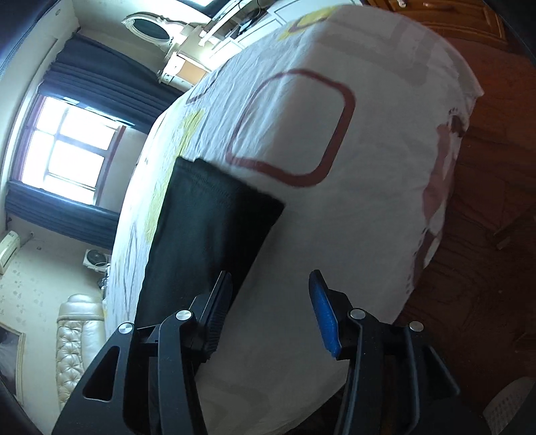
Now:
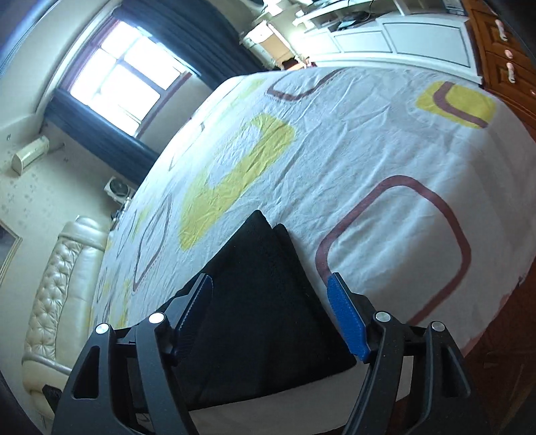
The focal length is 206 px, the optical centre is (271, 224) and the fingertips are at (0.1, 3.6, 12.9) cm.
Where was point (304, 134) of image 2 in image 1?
[209, 107]
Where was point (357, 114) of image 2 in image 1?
[240, 72]
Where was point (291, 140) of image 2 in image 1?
[203, 116]
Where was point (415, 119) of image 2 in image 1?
[275, 48]
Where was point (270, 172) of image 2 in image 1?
[192, 142]
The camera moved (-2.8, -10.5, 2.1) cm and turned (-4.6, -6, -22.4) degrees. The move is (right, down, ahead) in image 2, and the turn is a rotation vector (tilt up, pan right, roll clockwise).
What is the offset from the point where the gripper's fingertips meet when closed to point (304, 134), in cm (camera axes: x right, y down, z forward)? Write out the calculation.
Same point in image 1: (209, 107)
Lens distortion: too large to triangulate
Depth ~ 23.3 cm
Right of the camera ~ 4.1 cm
Down from the camera ~ -11.0 cm
From the fingertips = (right, down, depth) - fingertips = (4.1, -11.0, 23.3) - (0.1, 3.6, 12.9) = (4.0, -14.6, 10.4) cm
Would the fingertips close on that exact spot? no
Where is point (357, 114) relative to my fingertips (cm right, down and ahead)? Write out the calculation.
Same point in image 1: (240, 72)
Lens distortion: too large to triangulate
Depth ~ 19.0 cm
Right of the camera ~ 9.6 cm
Down from the camera ~ -12.1 cm
From the fingertips = (right, down, depth) - fingertips = (9.6, -12.1, 19.0) - (0.1, 3.6, 12.9) = (9.5, -15.7, 6.1) cm
Would the fingertips close on that exact spot? no
